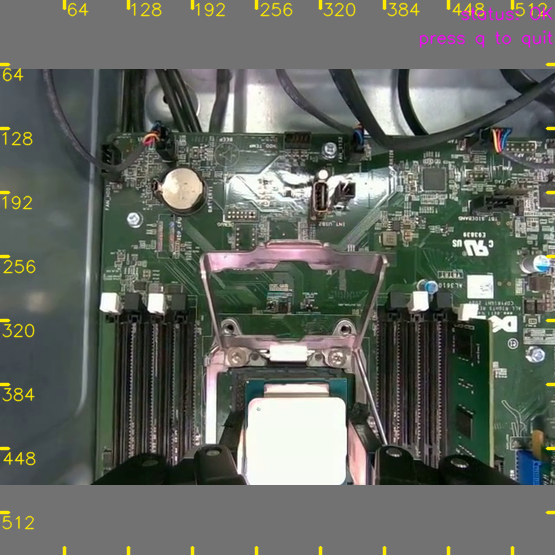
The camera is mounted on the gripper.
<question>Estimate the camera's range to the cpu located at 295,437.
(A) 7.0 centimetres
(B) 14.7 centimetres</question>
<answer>B</answer>
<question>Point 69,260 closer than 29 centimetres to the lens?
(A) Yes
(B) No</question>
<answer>A</answer>
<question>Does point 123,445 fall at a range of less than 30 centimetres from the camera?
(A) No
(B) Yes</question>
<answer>B</answer>
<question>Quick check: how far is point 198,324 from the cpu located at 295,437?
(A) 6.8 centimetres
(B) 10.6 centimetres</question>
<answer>A</answer>
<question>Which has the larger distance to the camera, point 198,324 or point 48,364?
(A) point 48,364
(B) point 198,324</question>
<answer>B</answer>
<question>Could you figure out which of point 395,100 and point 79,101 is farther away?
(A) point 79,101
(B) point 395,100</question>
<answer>B</answer>
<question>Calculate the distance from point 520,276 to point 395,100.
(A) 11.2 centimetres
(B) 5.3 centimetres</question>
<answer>A</answer>
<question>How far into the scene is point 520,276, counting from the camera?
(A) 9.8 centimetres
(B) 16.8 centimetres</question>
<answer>B</answer>
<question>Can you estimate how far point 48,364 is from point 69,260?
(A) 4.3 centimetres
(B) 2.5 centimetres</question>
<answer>A</answer>
